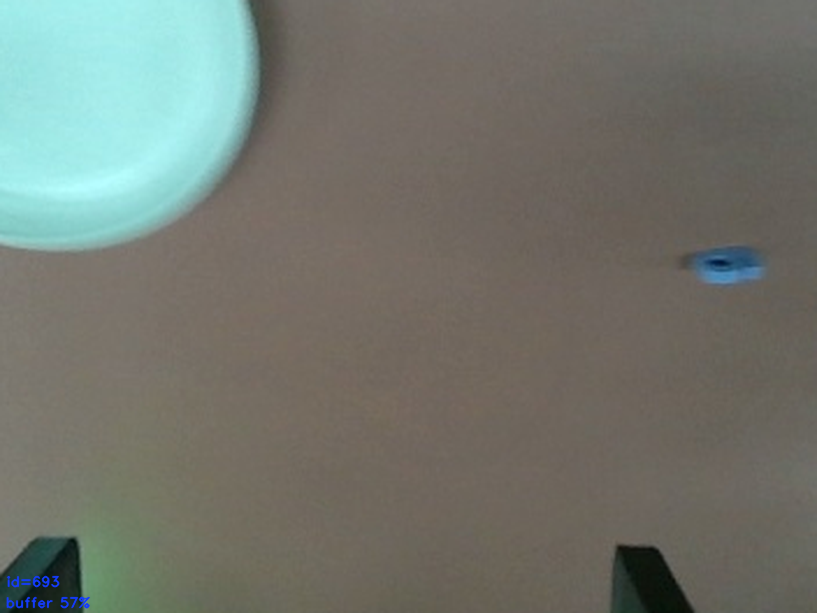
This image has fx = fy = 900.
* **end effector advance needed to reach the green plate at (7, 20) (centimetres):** 25.0
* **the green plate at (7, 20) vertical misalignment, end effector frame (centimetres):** up by 14.4
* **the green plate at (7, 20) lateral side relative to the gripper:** left
